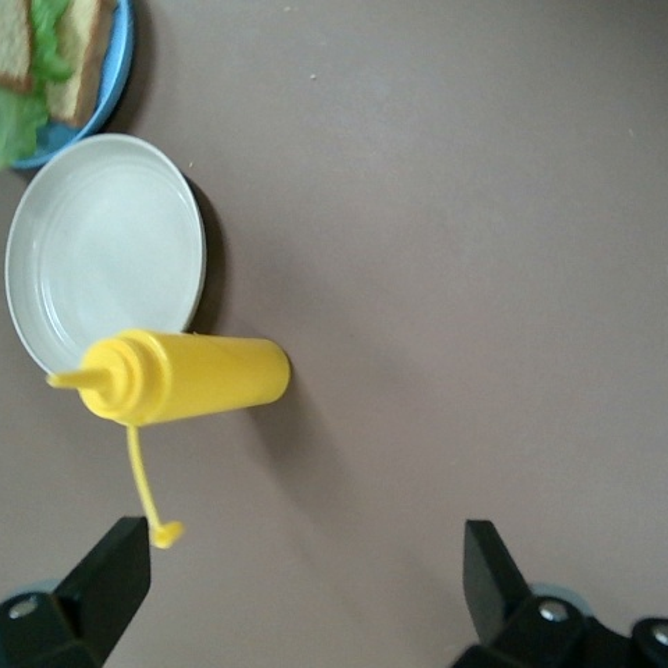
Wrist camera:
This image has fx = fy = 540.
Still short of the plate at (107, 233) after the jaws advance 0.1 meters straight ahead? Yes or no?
Yes
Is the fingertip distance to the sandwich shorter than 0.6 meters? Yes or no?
Yes
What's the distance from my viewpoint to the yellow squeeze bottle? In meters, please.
0.247 meters
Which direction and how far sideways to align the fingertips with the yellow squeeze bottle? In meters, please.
Left: 0.084 meters
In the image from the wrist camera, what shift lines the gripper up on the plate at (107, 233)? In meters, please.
Left: 0.178 meters and up: 0.111 meters
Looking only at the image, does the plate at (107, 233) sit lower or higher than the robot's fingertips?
Higher
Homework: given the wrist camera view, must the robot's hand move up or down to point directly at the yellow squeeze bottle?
Up
